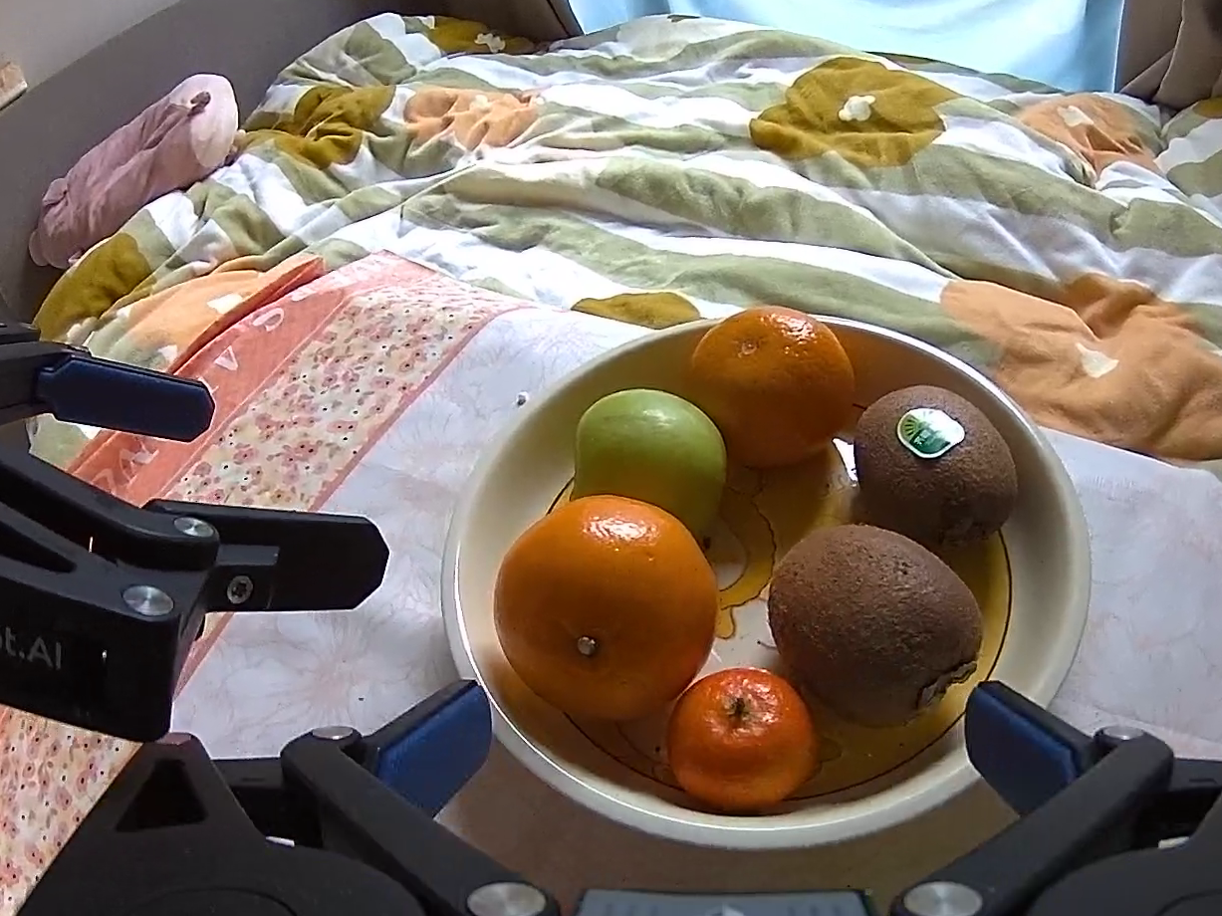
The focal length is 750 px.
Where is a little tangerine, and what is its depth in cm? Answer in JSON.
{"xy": [741, 733], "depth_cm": 17.9}
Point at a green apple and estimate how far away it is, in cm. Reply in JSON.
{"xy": [647, 445], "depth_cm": 22.1}
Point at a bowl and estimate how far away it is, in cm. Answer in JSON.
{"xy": [1051, 597], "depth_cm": 20.5}
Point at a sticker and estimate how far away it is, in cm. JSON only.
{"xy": [929, 431], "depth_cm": 22.4}
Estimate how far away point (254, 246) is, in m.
0.83
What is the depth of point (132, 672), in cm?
6.6
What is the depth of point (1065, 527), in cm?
21.2
